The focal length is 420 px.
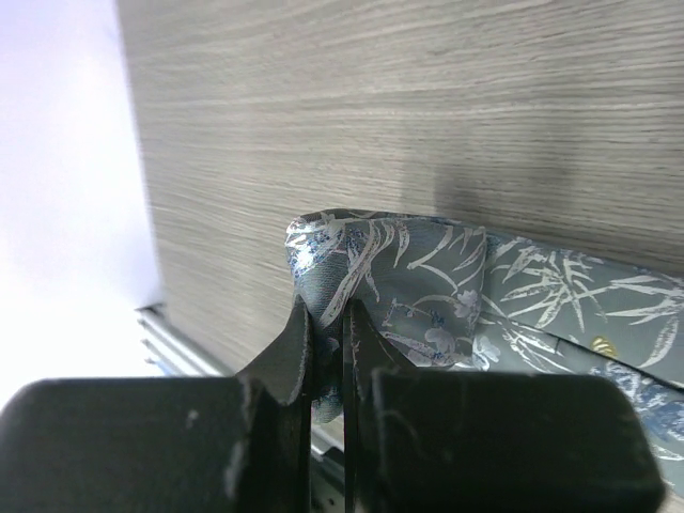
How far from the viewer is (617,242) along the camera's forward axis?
14.9 centimetres

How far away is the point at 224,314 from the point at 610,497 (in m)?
0.368

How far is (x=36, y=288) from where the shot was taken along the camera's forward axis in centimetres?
44.4

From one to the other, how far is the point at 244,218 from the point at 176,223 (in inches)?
4.59

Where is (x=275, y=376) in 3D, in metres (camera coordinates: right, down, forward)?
(-0.013, 0.023, 0.081)

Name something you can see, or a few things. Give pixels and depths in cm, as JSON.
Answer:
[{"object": "fabric", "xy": [428, 280], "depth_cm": 15.8}]

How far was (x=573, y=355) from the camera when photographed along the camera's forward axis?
160 mm

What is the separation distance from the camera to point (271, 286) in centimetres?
31.1

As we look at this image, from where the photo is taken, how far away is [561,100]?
0.150 m

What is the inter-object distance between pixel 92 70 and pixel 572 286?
0.478m

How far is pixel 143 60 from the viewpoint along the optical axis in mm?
361

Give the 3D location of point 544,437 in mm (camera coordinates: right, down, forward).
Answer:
(15, 14, 32)

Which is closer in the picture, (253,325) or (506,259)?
(506,259)

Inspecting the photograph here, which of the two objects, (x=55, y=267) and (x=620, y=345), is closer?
(x=620, y=345)

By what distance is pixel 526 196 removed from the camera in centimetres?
16.8

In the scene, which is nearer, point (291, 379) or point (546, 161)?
point (291, 379)

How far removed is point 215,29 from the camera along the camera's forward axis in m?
0.281

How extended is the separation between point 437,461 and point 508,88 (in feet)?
0.540
